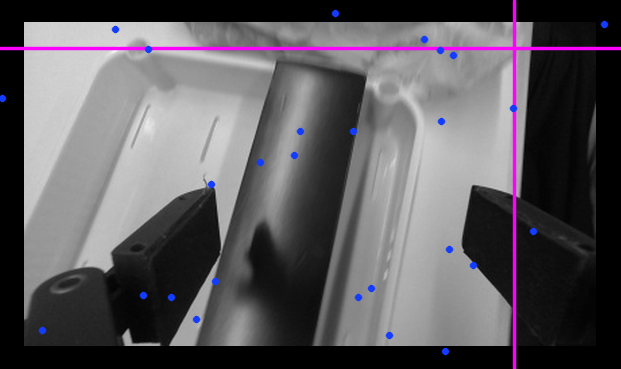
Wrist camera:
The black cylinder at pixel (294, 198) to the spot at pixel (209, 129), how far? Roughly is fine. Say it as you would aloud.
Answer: eleven centimetres
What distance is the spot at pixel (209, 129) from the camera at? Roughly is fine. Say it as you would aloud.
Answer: twenty-one centimetres
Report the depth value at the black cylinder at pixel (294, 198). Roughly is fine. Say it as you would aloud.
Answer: thirteen centimetres
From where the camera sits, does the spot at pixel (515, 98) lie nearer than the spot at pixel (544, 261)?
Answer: no
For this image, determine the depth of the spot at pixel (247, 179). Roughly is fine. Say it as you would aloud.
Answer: fourteen centimetres
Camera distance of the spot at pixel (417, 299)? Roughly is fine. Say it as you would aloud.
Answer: seventeen centimetres
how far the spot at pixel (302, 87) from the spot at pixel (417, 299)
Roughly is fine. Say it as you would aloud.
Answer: fourteen centimetres
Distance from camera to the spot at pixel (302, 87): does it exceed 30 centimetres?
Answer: no
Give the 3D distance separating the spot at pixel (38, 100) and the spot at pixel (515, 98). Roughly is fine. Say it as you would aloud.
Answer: thirty-six centimetres
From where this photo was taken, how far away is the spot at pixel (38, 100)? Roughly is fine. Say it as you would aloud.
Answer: twenty-three centimetres
